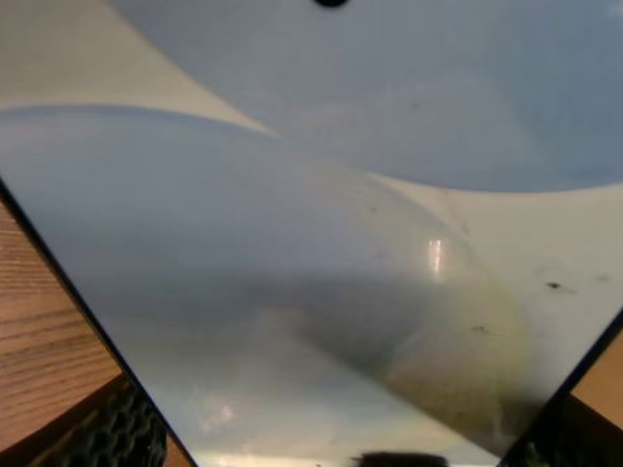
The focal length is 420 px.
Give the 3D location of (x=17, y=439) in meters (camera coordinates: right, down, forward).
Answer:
(-0.181, 0.128, 0.274)

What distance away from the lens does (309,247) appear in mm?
56

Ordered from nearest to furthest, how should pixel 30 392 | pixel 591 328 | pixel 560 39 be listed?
1. pixel 560 39
2. pixel 591 328
3. pixel 30 392

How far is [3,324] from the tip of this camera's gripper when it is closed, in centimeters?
22.6

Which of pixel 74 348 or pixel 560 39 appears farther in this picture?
pixel 74 348

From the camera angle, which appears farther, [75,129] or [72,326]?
[72,326]

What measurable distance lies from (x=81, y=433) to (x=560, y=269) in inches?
2.84

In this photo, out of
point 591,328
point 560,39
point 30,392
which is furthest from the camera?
point 30,392

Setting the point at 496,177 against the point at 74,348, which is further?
the point at 74,348

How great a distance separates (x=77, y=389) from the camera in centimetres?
29.0

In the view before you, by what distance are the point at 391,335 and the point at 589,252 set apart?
0.029m

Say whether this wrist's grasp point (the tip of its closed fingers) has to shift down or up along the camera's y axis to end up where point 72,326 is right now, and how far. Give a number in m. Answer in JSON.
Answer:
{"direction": "down", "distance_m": 0.023}

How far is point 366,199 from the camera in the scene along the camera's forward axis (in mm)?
51

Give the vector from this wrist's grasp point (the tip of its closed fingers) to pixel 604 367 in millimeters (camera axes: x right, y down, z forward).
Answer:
(540, 218, 646)

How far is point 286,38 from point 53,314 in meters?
0.269

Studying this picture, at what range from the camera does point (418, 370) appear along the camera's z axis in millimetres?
66

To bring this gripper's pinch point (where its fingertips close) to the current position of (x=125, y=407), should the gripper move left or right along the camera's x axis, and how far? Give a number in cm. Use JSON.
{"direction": "left", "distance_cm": 3.9}

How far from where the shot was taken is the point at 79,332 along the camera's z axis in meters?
0.274

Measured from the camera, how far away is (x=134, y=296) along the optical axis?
0.208 ft

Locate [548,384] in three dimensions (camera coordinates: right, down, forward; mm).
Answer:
(38, 24, 65)

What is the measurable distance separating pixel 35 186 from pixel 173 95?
0.022 m

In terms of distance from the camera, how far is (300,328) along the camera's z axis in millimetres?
64

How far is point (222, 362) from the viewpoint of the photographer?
0.070 metres

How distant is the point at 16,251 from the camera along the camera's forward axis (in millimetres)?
230

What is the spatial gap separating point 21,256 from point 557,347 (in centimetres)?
25.5

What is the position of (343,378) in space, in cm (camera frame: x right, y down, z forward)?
(0.5, 2.4, 7.0)

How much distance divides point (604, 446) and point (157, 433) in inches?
3.12
